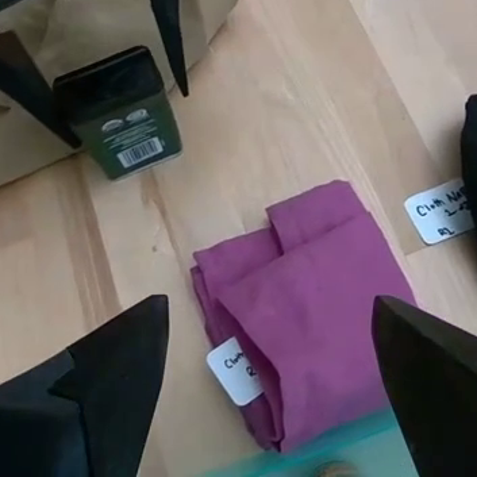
Input: How wide is the tin seen at [119, 112], so I know how far to open the claw?
a. 2.2 inches
b. 4.1 inches
Output: a.
Input: Tell me how far into the scene the tin seen at [119, 112] sits, measured from the camera.
a. 18.7 inches
b. 36.0 inches
c. 69.5 inches
d. 9.7 inches
Output: d.
